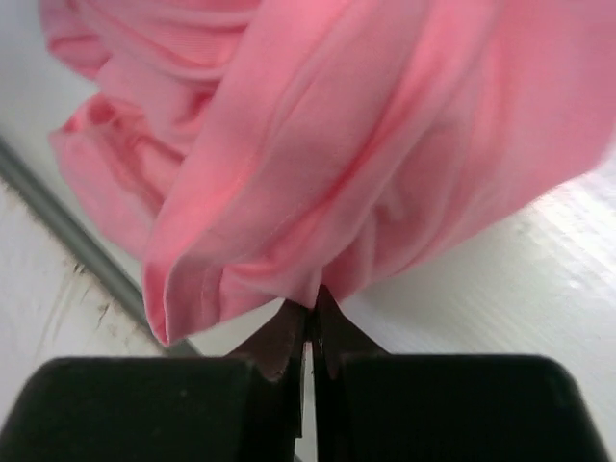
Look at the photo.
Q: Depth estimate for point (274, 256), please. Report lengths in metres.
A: Approximately 0.115 metres.
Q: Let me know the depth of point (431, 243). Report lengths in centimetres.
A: Somewhere near 15.2 centimetres.
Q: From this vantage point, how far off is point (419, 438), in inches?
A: Around 1.2 inches.
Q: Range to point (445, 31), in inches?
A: Depth: 4.2 inches.
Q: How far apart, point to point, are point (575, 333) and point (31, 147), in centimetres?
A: I'd say 36.1 centimetres.
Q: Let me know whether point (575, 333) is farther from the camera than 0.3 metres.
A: Nope
